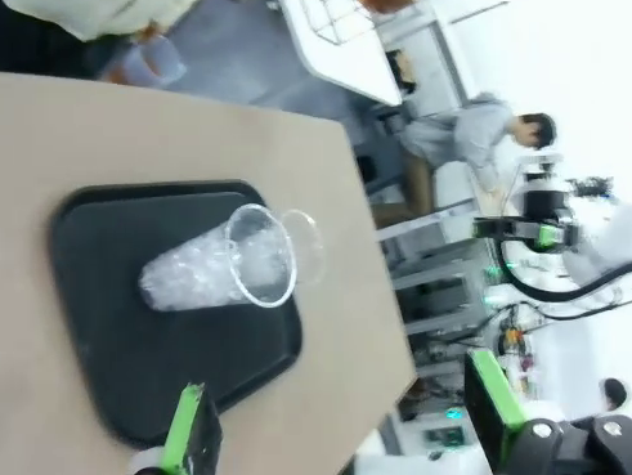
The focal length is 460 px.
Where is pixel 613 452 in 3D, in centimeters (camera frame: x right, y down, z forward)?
(6.6, 4.8, 8.1)

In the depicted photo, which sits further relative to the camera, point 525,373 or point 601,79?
point 601,79

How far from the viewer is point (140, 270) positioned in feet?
1.535

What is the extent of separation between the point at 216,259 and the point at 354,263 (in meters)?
0.534

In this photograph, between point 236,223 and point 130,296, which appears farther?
point 130,296

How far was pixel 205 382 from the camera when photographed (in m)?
0.501

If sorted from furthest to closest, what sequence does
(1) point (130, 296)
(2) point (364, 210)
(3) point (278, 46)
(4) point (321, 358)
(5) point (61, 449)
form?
(3) point (278, 46) → (2) point (364, 210) → (4) point (321, 358) → (1) point (130, 296) → (5) point (61, 449)

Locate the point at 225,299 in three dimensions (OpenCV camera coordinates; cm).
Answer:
(-8.0, 5.4, 40.2)

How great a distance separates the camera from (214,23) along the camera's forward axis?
7.384ft

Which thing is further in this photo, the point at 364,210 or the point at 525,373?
the point at 525,373

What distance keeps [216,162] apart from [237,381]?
11.44 inches

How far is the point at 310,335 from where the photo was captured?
0.706m

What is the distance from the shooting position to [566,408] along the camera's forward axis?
2.129m

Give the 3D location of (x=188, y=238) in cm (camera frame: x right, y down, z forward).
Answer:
(-15.2, 0.1, 54.2)

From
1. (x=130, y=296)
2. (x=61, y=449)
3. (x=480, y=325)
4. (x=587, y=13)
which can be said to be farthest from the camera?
(x=587, y=13)

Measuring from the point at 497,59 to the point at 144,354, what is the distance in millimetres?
4071

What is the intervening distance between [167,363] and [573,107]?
3959 millimetres

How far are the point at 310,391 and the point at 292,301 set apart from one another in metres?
0.139

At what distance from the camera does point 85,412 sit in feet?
1.213

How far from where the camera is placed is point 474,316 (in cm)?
247.6

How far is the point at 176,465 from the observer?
0.320 ft

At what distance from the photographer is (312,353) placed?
2.288 ft

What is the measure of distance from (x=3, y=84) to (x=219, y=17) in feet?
7.238
